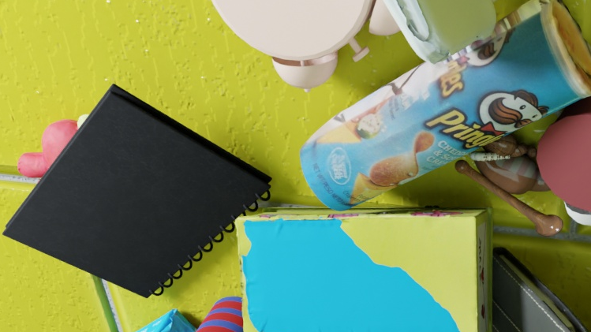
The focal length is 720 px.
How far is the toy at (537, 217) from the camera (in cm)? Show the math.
Edge pixels: (458, 160), (555, 234)
Physical span ≈ 9.9 cm
Apparent span = √((555 - 458)² + (234 - 160)²) = 122 px
Depth = focal length × physical span / apparent span = 720 × 9.9 / 122 = 58.4 cm
